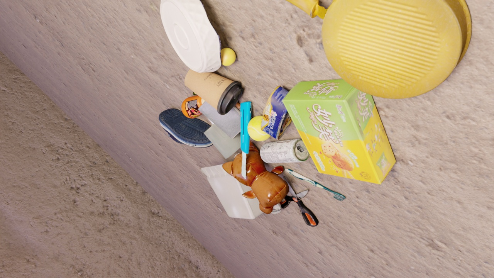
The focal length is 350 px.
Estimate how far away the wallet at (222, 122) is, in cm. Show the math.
Edges: (204, 102), (239, 132)
Real size across the line of sight ≈ 12.9 cm
Size in the image = √((239 − 204)² + (132 − 102)²) = 46 px
Distance = focal length × real size / size in the image = 350 × 12.9 / 46 = 98.2 cm
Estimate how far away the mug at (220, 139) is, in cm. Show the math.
Edges: (212, 124), (236, 152)
Real size across the line of sight ≈ 11.0 cm
Size in the image = √((236 − 212)² + (152 − 124)²) = 37 px
Distance = focal length × real size / size in the image = 350 × 11.0 / 37 = 104.1 cm
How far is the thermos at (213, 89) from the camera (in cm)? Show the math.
Edges: (189, 69), (234, 106)
Real size across the line of sight ≈ 14.4 cm
Size in the image = √((234 − 189)² + (106 − 69)²) = 58 px
Distance = focal length × real size / size in the image = 350 × 14.4 / 58 = 86.9 cm
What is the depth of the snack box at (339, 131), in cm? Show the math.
Edges: (323, 80), (374, 183)
Real size across the line of sight ≈ 23.2 cm
Size in the image = √((374 − 323)² + (183 − 80)²) = 115 px
Distance = focal length × real size / size in the image = 350 × 23.2 / 115 = 70.6 cm
